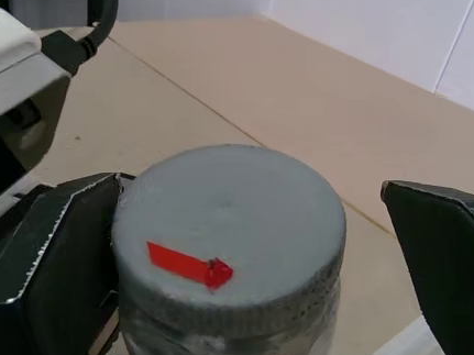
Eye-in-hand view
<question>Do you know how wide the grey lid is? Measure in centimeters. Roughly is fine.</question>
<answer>4 centimetres</answer>
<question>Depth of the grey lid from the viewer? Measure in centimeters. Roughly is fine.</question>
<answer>8 centimetres</answer>
